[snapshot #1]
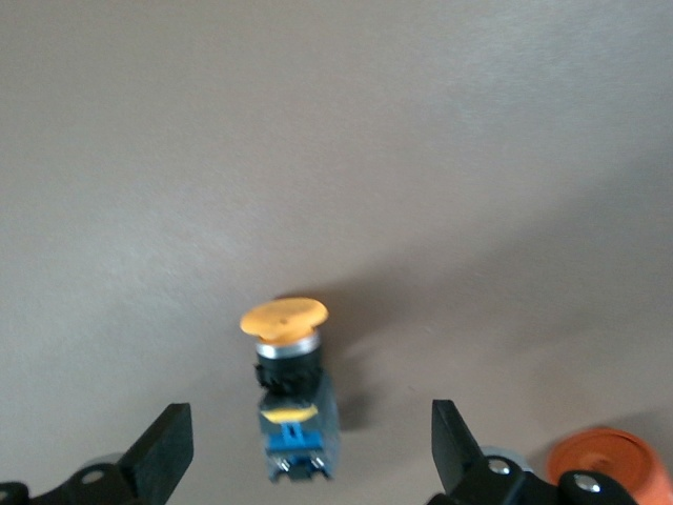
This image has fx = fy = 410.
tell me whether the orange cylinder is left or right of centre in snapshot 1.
right
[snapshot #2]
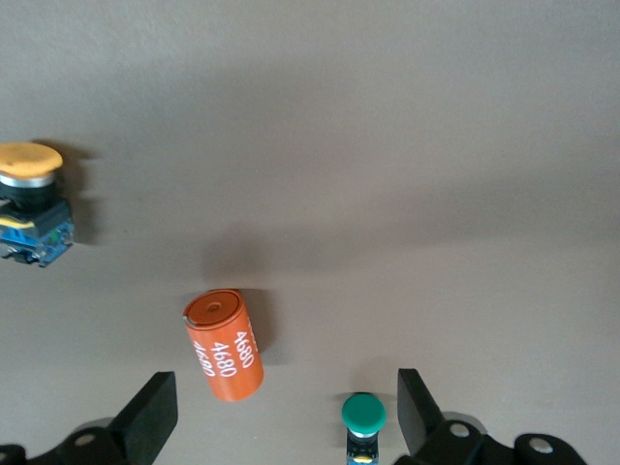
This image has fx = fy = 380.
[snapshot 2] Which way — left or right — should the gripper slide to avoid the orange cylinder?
right
